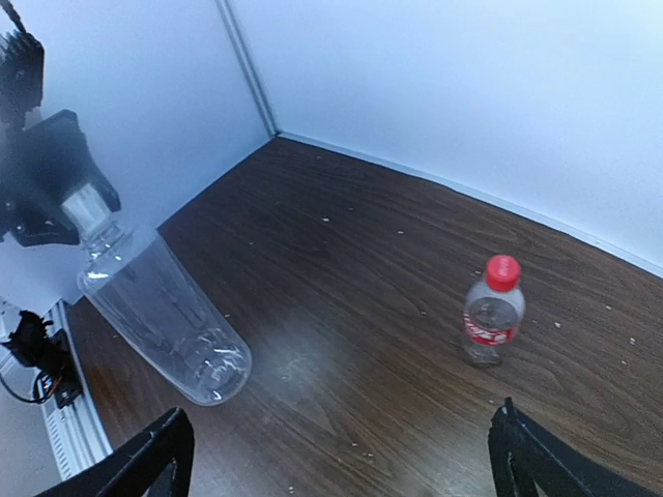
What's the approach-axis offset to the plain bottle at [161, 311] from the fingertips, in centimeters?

11.1

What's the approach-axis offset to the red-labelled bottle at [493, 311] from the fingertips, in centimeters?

19.3

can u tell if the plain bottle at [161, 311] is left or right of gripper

left

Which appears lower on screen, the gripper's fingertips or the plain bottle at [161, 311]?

the gripper's fingertips

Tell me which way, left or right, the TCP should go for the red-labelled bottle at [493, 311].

right

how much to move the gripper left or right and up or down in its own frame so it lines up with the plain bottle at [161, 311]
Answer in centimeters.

left by 11.7, down by 3.5

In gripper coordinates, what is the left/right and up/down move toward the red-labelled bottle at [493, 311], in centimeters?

right by 14.5, down by 9.1

